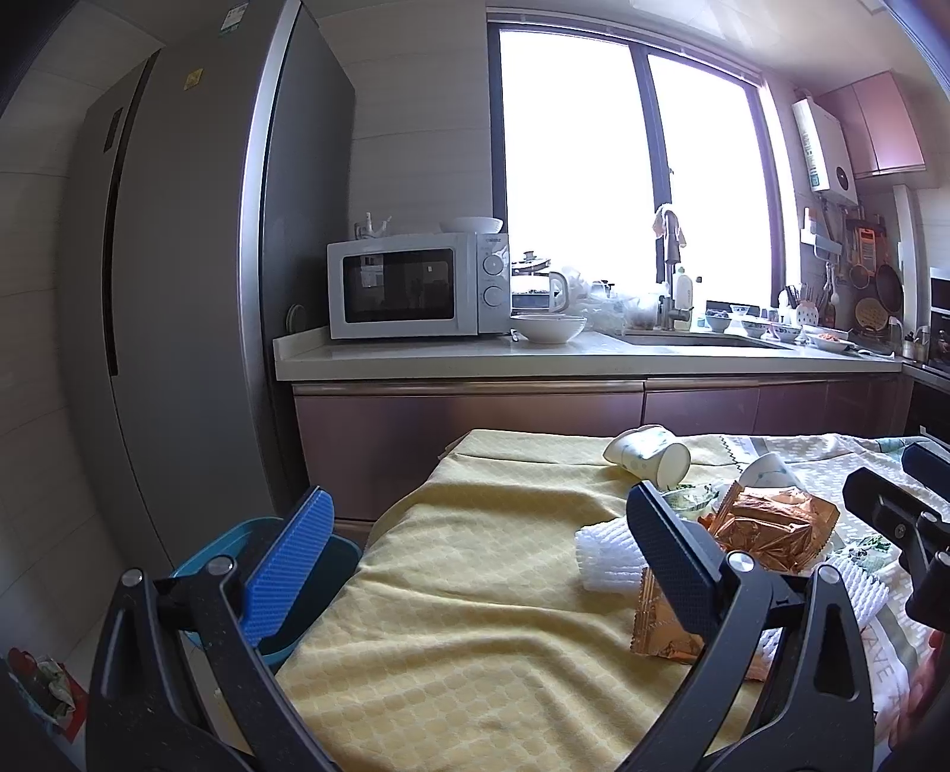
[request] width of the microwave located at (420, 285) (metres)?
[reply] 0.242 metres
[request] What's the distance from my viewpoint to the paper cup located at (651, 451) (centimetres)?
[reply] 35.2 centimetres
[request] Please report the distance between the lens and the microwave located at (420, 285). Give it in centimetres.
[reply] 83.1 centimetres
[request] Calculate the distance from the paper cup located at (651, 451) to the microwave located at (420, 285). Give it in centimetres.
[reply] 65.0 centimetres
